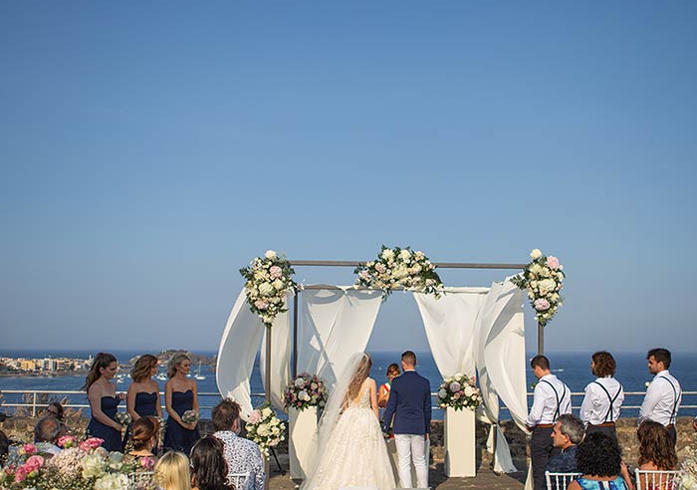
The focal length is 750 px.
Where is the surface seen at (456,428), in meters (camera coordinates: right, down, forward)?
(1.54, 2.63, 10.61)

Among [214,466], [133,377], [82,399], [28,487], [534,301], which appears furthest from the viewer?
[82,399]

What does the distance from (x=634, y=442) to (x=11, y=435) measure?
1092cm

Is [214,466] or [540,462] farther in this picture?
[540,462]

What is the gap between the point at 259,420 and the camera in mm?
9956

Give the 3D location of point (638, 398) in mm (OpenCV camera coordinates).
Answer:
(22290, 11853, 56511)

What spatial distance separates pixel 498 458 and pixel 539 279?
284 centimetres

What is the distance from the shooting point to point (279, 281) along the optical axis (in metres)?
10.2

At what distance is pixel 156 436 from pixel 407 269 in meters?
5.80

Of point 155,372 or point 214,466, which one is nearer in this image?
point 214,466

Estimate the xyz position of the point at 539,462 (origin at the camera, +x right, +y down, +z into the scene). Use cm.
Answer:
(204, 234, 792)

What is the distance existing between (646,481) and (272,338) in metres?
6.38

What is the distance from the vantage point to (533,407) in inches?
316

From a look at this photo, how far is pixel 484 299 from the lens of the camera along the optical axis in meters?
11.4

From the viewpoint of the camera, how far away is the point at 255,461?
19.8 ft

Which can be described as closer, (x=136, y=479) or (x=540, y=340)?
(x=136, y=479)

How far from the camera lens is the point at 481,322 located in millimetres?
11168

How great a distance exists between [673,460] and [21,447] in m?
4.43

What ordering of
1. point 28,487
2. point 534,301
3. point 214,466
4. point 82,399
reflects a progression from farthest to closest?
point 82,399 > point 534,301 > point 214,466 > point 28,487

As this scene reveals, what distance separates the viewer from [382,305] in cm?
1116

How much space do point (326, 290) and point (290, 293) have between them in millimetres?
565

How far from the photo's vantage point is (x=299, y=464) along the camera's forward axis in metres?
10.3

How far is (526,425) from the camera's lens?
34.5 feet
